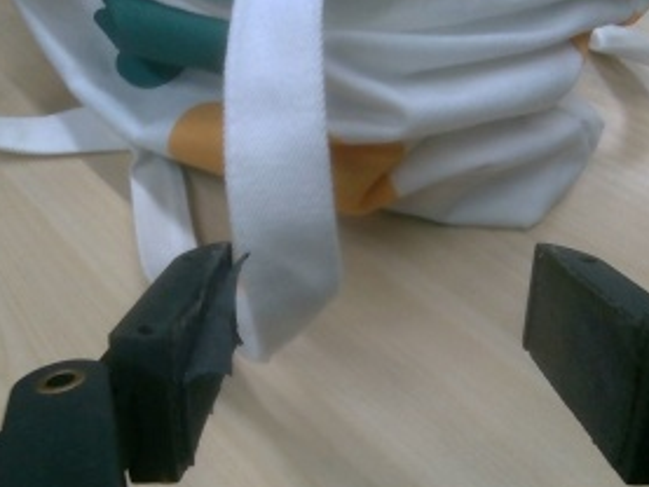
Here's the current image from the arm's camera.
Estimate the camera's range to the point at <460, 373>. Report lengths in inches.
Roughly 7.1 inches

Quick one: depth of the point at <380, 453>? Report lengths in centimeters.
Roughly 16.5 centimeters

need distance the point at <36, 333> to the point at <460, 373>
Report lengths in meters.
Roughly 0.163 meters

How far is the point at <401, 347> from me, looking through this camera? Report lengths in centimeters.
Roughly 18.7 centimeters

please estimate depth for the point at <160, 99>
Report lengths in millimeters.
Roughly 203 millimeters

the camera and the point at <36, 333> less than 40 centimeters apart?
Yes

